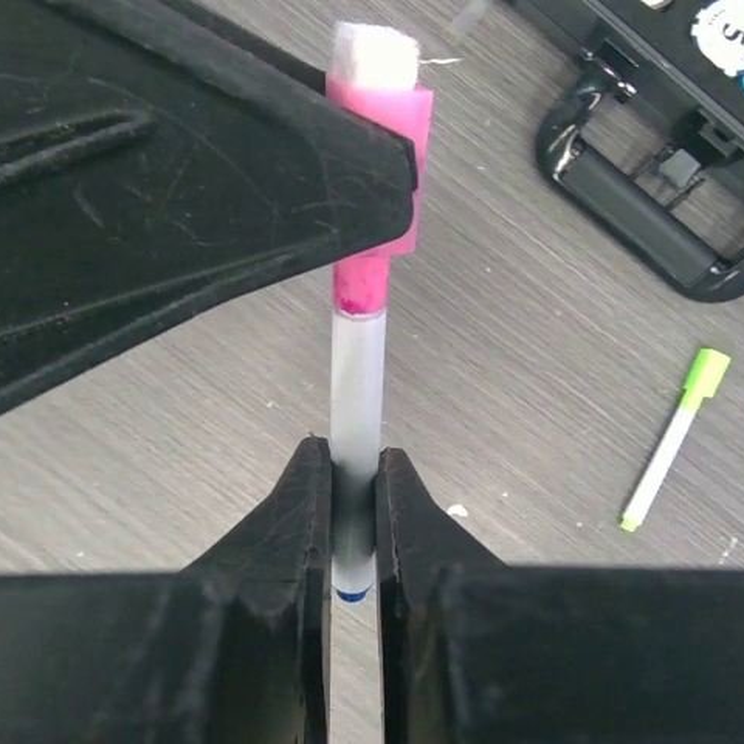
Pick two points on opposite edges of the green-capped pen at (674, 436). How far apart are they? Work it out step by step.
Real size ≈ 10.6 cm
Edges: (627, 531), (717, 352)
Size in the image = sqrt((717 - 627)^2 + (531 - 352)^2) = 200 px
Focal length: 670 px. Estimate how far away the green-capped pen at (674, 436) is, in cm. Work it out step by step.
Depth = focal length * real size / size in the image = 670 * 10.6 / 200 = 35.5 cm
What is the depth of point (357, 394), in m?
0.118
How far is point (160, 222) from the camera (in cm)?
8.4
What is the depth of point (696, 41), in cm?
31.3
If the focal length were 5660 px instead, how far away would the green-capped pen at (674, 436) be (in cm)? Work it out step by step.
Depth = focal length * real size / size in the image = 5660 * 10.6 / 200 = 300.0 cm
